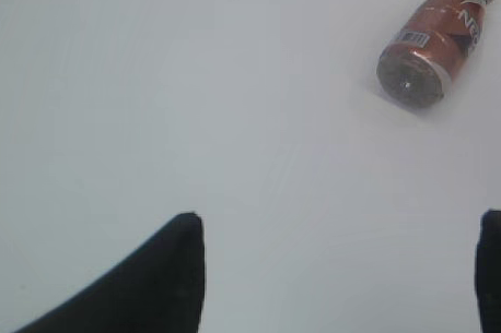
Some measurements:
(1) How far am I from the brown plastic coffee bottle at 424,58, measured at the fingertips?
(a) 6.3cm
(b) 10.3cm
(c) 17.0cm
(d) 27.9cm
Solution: d
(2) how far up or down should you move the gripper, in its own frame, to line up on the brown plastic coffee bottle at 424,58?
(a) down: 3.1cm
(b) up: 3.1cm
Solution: a
